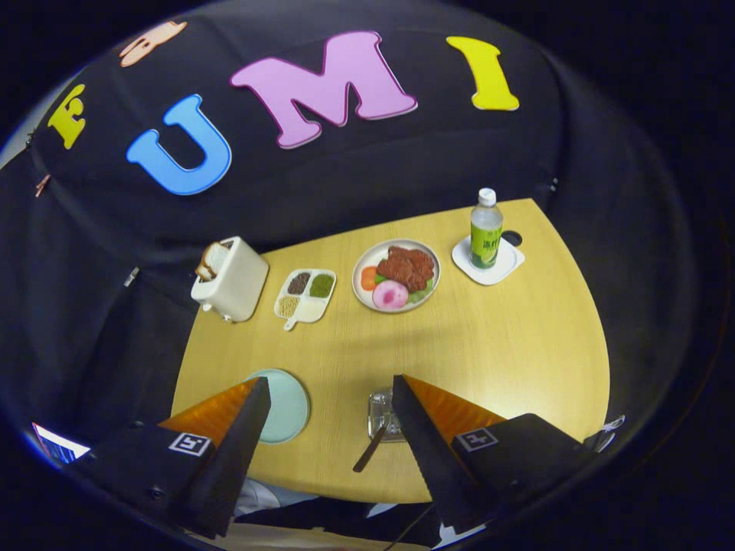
<question>What depth would a depth sensor at the camera report for point x=390, y=211?
(a) 29 inches
(b) 42 inches
(c) 14 inches
(d) 20 inches</question>
<answer>(a)</answer>
<question>The pale plate at x=288, y=405: less than 28 inches from camera?
(a) No
(b) Yes</question>
<answer>(b)</answer>
<question>what is distance of point x=368, y=464 to the camera
(a) 13 inches
(b) 18 inches
(c) 25 inches
(d) 35 inches</question>
<answer>(a)</answer>
<question>Report the depth value at point x=513, y=314.
(a) 37 inches
(b) 17 inches
(c) 81 inches</question>
<answer>(b)</answer>
<question>Checking: how far is the pale plate at x=288, y=405 from point x=347, y=143?
(a) 28 inches
(b) 39 inches
(c) 20 inches</question>
<answer>(a)</answer>
<question>How far back is point x=495, y=272 relative to point x=441, y=386, as seen by the camera?
(a) 7 inches
(b) 3 inches
(c) 4 inches</question>
<answer>(c)</answer>
